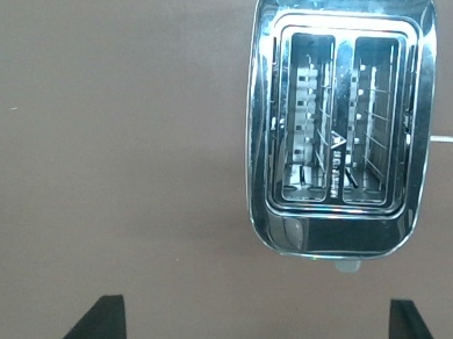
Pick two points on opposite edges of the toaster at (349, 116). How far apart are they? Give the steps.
True span ≈ 15.3 cm
Edges: (248, 108), (430, 123)
Span in pixels = √((430 − 248)² + (123 − 108)²) = 183 px
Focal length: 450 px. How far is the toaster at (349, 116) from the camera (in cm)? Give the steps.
Depth = focal length × true span / span in pixels = 450 × 15.3 / 183 = 37.6 cm
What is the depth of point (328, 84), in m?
0.384
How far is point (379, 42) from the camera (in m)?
0.376
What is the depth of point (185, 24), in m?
0.539
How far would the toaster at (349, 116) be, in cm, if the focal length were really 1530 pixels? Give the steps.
Depth = focal length × true span / span in pixels = 1530 × 15.3 / 183 = 127.9 cm
